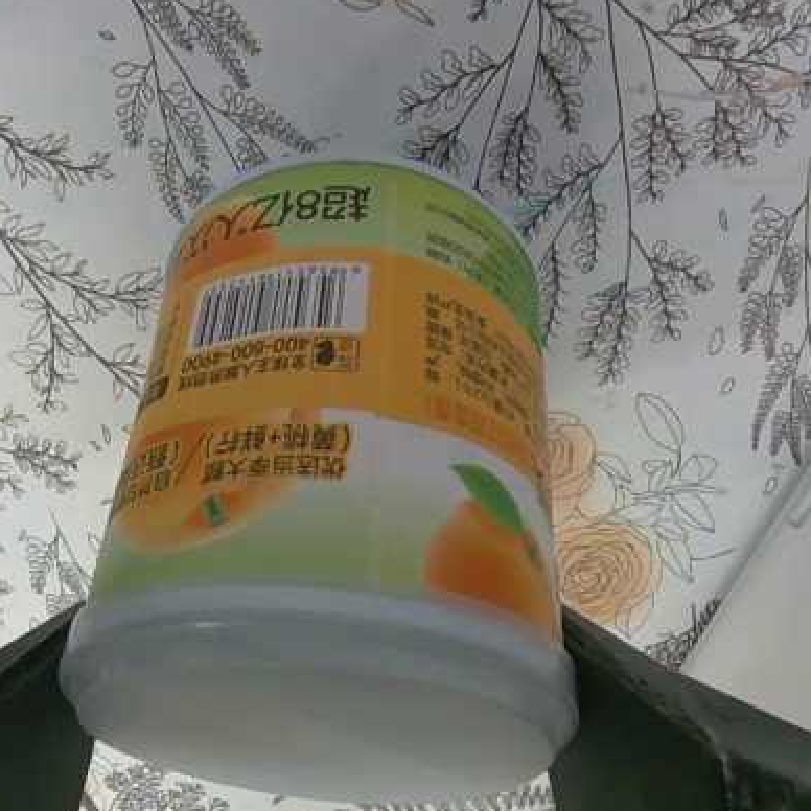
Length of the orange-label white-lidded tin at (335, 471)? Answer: I'd put the orange-label white-lidded tin at (335, 471) at 105 millimetres.
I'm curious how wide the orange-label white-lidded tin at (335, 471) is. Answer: Around 63 millimetres, I'd say.
